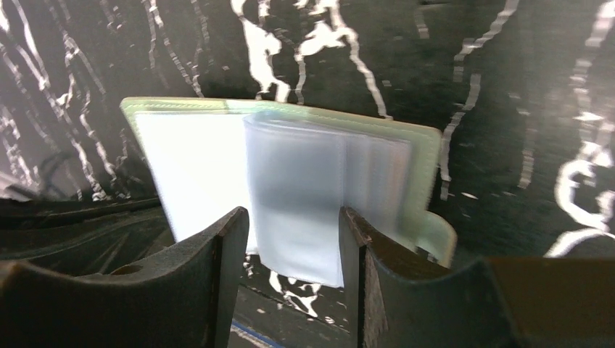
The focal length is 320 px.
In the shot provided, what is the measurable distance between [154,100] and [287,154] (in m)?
0.07

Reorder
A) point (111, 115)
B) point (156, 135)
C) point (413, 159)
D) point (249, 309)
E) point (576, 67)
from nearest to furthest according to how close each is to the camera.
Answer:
point (576, 67) < point (413, 159) < point (156, 135) < point (111, 115) < point (249, 309)

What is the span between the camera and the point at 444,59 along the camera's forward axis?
112mm

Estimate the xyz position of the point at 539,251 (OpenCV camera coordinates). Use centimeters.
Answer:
(9.9, 3.2, 13.3)

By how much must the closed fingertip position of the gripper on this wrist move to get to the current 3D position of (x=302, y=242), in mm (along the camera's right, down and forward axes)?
(5, 18, 21)

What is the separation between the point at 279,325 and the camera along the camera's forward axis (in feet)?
0.87

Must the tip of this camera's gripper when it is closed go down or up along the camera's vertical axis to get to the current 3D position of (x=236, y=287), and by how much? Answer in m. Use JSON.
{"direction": "down", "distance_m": 0.025}

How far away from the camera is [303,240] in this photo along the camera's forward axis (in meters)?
0.17

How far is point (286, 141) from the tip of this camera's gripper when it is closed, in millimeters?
34

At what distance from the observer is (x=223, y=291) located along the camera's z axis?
101 mm

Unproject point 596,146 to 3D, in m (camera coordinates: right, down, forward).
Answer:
(0.096, -0.010, 0.104)

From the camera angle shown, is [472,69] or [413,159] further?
[413,159]

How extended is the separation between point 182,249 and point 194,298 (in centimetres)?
2.0

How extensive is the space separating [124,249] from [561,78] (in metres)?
0.22

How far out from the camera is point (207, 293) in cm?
8.5

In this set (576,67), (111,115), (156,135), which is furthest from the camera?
(111,115)

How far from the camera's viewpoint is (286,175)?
153 millimetres

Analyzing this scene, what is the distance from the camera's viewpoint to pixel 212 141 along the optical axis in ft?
0.53

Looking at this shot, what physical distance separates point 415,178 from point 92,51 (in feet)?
0.68

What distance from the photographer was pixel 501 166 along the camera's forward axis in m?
0.12

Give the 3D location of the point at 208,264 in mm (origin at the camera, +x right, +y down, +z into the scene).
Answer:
(-28, 24, 88)

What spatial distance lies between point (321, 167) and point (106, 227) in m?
0.12

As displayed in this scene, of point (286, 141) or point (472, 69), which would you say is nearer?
point (472, 69)

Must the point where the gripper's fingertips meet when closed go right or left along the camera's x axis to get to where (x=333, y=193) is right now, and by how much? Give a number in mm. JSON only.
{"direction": "right", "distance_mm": 20}

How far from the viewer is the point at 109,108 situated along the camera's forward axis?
21.8 centimetres

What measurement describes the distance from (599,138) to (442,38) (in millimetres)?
61

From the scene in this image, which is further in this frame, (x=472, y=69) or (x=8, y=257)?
(x=8, y=257)
